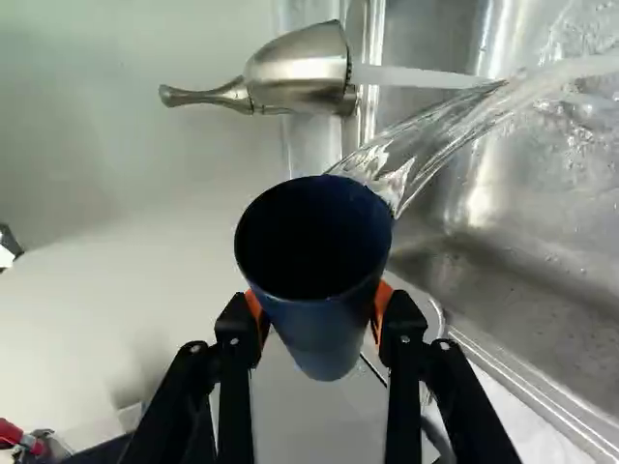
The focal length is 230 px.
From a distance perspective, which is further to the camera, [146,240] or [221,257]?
[221,257]

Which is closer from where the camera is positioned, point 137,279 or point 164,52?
point 164,52

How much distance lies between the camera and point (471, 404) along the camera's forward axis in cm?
9.2

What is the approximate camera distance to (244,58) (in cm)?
37.7

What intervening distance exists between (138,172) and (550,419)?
0.62m

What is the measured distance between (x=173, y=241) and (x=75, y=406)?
0.40 metres

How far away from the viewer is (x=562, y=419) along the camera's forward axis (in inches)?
8.53

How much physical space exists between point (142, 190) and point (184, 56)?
217 millimetres

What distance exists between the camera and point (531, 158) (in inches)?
14.05

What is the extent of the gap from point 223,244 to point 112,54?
325 millimetres

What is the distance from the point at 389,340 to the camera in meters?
0.13

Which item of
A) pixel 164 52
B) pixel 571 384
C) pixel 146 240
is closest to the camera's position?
pixel 571 384

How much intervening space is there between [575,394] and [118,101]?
641mm

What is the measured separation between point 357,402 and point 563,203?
0.46 metres

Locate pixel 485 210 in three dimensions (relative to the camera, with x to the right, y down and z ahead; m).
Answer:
(0.308, -0.059, 0.425)

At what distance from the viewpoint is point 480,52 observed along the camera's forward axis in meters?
0.36

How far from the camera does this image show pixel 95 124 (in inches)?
12.68

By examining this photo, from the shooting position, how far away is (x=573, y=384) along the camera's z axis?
0.685 ft

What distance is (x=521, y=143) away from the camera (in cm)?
36.2

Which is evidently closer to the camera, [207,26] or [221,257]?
[207,26]

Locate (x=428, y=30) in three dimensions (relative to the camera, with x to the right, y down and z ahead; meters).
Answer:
(0.161, -0.309, 0.329)

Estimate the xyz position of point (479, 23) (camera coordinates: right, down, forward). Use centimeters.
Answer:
(24.9, -34.0, 34.5)

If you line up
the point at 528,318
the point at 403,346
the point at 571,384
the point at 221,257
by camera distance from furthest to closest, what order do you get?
1. the point at 221,257
2. the point at 528,318
3. the point at 571,384
4. the point at 403,346
